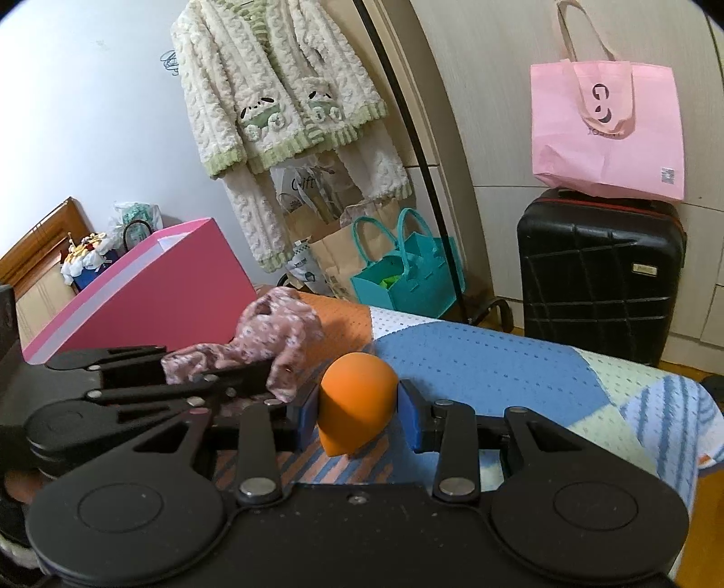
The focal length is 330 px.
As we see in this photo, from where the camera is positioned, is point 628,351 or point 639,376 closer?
point 639,376

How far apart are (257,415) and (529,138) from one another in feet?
2.67

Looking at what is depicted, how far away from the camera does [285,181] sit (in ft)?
4.43

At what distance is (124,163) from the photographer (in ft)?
3.47

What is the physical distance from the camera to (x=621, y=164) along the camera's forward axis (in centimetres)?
40.7

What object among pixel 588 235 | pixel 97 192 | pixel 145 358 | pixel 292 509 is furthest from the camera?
pixel 97 192

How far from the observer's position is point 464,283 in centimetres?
106.8

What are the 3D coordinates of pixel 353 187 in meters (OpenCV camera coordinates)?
(-0.012, -0.515, 1.310)

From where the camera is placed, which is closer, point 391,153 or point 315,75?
point 315,75

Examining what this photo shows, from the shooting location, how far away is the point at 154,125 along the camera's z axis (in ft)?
3.54

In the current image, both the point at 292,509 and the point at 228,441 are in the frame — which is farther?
the point at 228,441

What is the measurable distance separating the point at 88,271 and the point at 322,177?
99.3 cm

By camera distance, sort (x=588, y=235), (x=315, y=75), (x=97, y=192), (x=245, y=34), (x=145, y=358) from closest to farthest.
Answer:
(x=145, y=358) < (x=588, y=235) < (x=245, y=34) < (x=315, y=75) < (x=97, y=192)

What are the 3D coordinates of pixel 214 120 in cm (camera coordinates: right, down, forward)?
(-36.4, -49.9, 70.7)

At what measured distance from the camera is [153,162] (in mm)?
1135

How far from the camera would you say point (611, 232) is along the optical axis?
0.45 m

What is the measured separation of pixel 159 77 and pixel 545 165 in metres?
1.49

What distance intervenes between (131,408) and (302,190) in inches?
54.57

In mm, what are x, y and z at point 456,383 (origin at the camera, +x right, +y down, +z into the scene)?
(57, 39, 184)

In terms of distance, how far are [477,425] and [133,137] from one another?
1562 millimetres

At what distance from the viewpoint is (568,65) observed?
0.41m

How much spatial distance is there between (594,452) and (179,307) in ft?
0.99

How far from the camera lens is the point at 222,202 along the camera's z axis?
137.9cm
